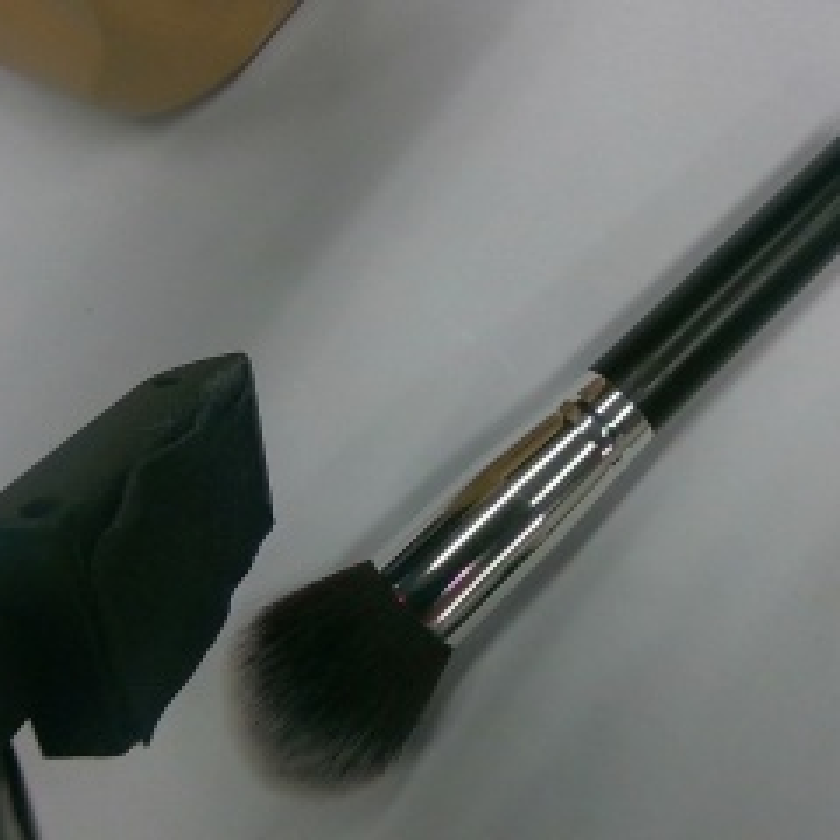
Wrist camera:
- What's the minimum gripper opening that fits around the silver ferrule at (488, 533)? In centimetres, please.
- 1.7 cm.
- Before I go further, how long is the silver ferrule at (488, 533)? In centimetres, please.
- 5.1 cm.
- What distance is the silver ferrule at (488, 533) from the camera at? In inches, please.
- 5.0 in.
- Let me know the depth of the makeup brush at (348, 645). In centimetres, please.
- 11.9 cm.
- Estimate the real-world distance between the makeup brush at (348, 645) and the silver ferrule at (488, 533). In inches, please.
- 1.1 in.
